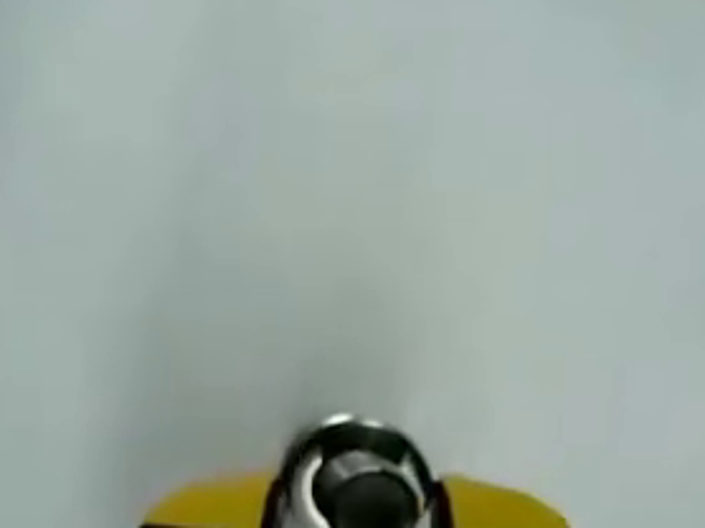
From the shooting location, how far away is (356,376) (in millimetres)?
168

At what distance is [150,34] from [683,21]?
27.4cm

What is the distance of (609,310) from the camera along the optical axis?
184 mm

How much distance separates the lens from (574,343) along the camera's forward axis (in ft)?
0.586

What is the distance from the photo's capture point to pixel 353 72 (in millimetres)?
198

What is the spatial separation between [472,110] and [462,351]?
0.304ft

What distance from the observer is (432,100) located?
0.198 metres

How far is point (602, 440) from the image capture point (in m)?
0.170

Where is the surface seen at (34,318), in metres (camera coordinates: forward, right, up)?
(0.159, -0.108, -0.019)

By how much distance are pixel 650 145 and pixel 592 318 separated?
8.8 cm

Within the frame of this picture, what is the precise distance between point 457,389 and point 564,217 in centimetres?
7.7

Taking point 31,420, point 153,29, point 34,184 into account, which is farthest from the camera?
point 153,29

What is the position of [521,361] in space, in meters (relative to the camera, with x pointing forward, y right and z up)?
(0.175, 0.057, -0.033)

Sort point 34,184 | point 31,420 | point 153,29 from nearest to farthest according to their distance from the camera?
point 31,420
point 34,184
point 153,29

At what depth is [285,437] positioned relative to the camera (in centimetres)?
16.0

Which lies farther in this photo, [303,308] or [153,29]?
[153,29]

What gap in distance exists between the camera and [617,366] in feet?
0.585

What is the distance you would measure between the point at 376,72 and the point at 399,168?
4.2 cm

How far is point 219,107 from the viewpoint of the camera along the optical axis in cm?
18.7

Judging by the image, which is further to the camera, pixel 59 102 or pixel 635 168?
pixel 635 168

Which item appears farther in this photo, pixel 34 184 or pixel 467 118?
pixel 467 118

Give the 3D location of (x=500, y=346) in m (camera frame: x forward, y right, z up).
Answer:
(0.176, 0.050, -0.028)

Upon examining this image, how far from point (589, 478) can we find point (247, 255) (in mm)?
142
